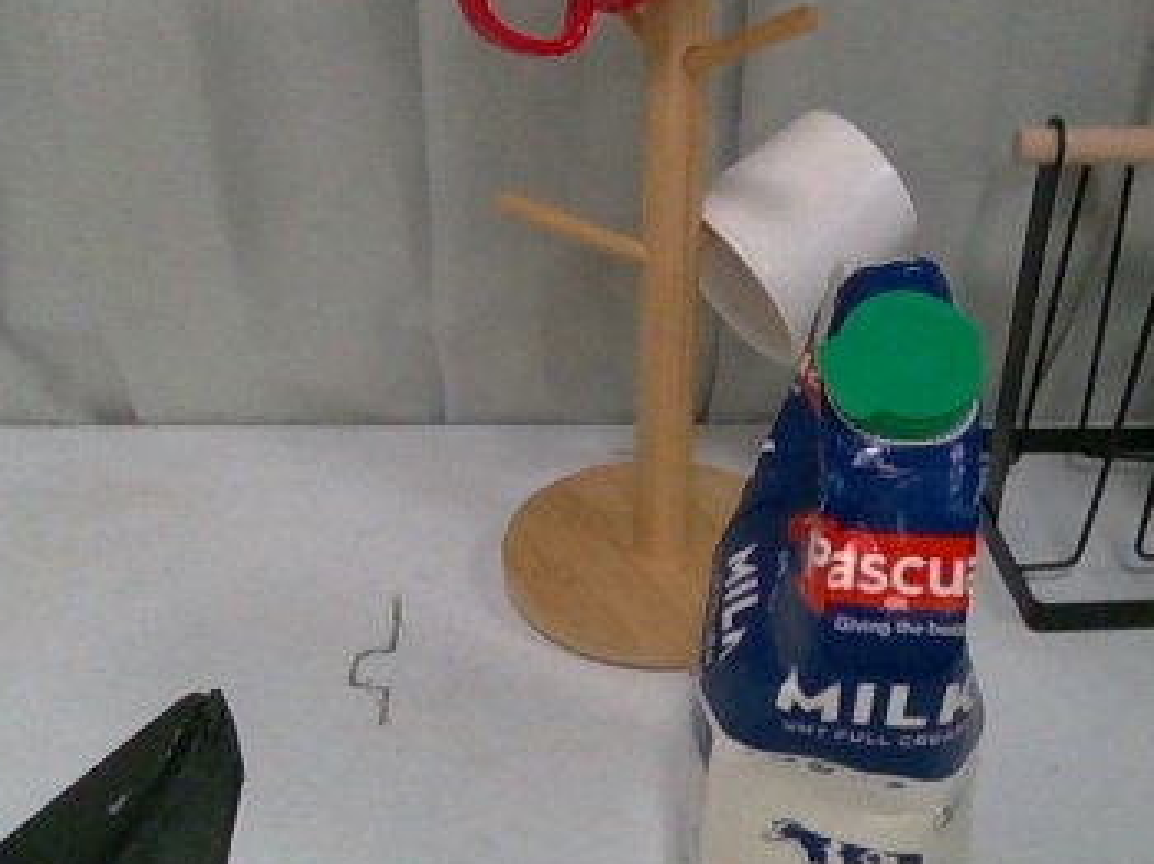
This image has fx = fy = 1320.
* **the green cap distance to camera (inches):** 10.3
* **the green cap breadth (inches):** 1.2
